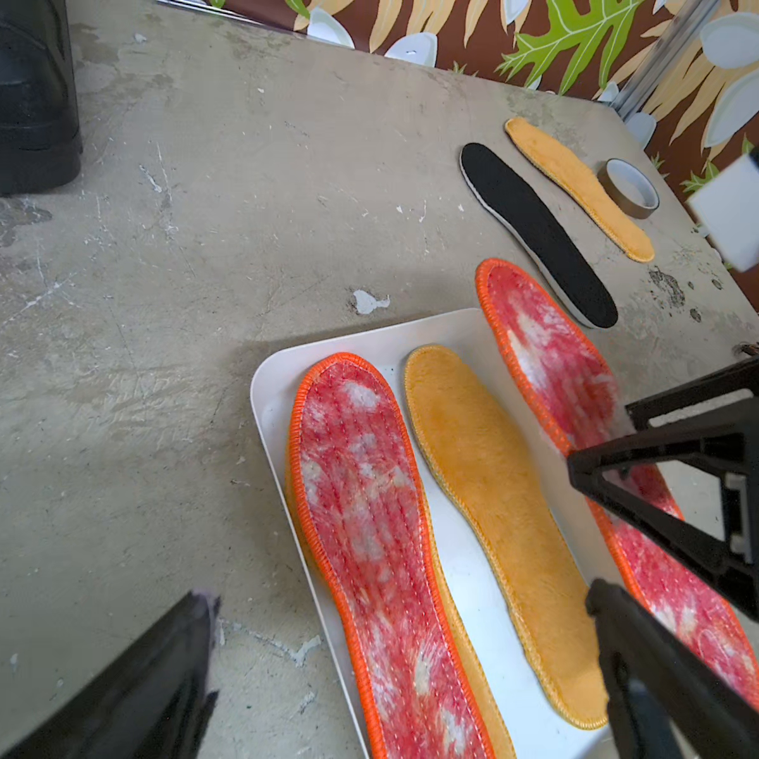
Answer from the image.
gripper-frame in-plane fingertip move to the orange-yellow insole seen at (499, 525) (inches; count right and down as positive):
(2, 4)
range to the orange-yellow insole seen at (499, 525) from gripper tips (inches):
7
